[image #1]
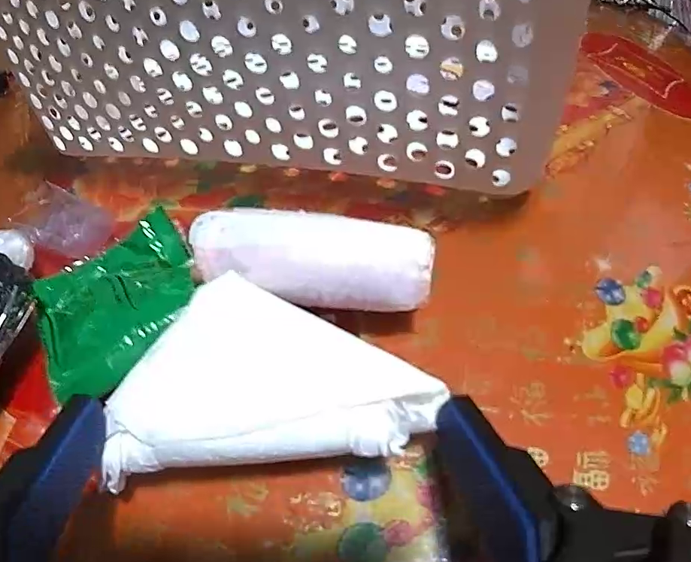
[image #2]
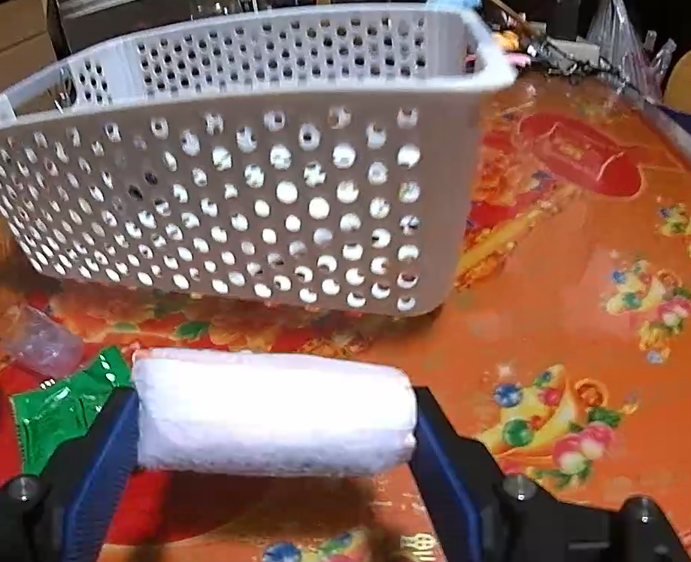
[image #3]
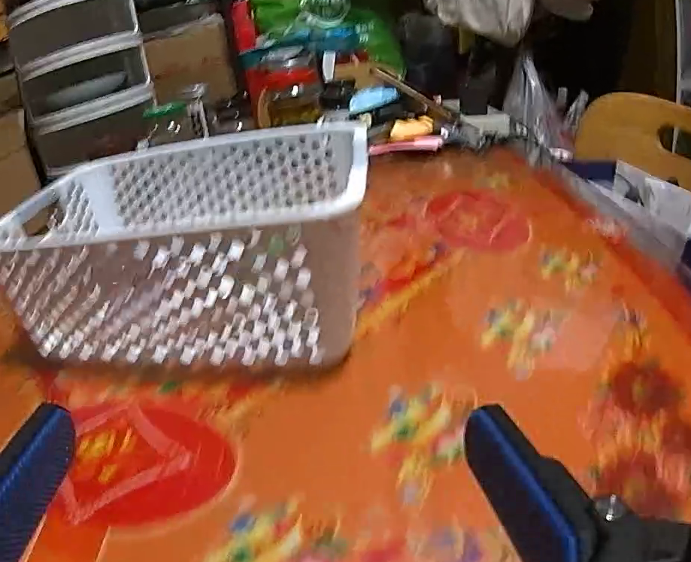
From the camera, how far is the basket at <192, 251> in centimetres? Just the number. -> 25.3
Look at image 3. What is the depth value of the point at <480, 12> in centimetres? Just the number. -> 80.1
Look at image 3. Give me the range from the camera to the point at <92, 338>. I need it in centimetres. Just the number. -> 30.7
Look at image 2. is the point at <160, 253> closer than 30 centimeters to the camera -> Yes
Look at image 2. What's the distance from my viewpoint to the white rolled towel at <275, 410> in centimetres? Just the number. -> 10.4
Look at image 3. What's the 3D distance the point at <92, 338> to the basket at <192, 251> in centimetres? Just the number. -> 12.9
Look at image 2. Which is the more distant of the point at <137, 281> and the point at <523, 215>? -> point at <523, 215>
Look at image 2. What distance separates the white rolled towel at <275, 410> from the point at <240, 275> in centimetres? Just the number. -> 12.7
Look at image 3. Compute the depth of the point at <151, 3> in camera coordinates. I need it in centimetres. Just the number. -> 92.0
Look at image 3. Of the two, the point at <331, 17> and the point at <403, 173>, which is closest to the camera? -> point at <403, 173>
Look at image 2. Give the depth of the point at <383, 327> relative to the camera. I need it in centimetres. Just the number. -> 23.2
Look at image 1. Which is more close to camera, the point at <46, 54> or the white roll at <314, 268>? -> white roll at <314, 268>
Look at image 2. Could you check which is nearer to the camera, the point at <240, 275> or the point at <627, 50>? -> point at <240, 275>
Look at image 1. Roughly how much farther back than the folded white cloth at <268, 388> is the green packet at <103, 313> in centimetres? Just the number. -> 2.9
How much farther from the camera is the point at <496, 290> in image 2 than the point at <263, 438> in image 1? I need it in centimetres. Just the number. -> 13.8
